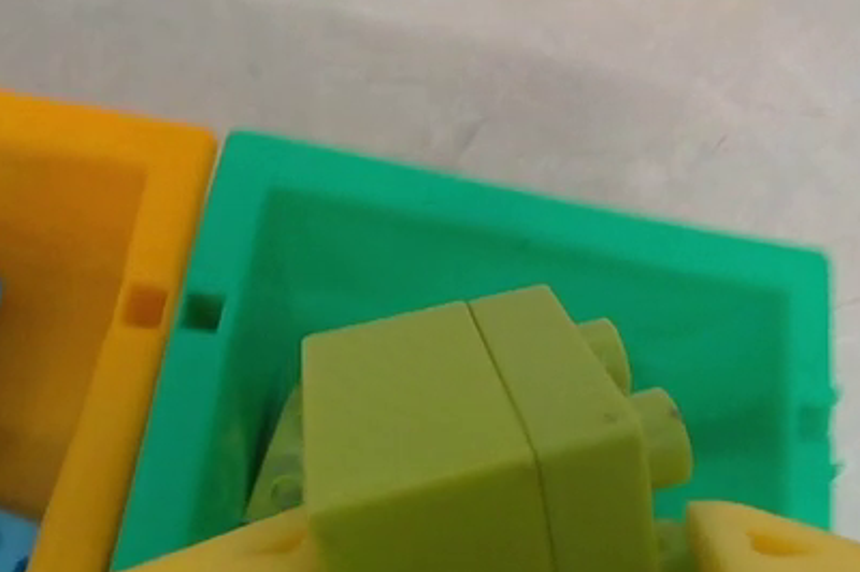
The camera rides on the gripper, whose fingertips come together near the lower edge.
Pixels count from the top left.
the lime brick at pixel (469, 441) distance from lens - 74 millimetres
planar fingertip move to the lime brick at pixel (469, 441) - left: 5 millimetres, then up: 23 millimetres
